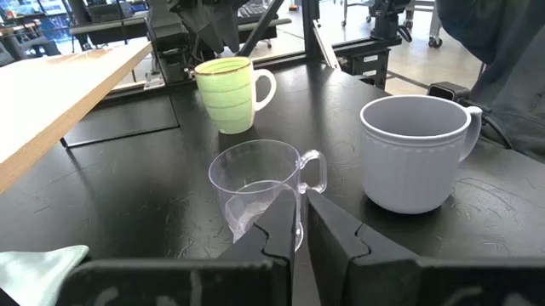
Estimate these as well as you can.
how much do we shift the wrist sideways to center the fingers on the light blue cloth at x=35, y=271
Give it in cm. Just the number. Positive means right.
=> -21.6
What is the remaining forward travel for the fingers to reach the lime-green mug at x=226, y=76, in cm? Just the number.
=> 29.9
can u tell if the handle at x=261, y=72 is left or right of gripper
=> left
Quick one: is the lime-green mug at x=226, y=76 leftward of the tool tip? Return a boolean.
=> True
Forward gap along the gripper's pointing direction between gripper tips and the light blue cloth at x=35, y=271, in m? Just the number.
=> 0.089
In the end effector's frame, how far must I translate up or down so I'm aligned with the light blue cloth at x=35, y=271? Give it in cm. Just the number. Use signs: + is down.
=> 11.9
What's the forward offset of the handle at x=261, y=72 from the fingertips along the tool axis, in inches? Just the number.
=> 14.1
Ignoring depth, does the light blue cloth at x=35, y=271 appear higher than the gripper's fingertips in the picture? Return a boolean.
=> False
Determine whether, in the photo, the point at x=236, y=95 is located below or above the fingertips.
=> Above
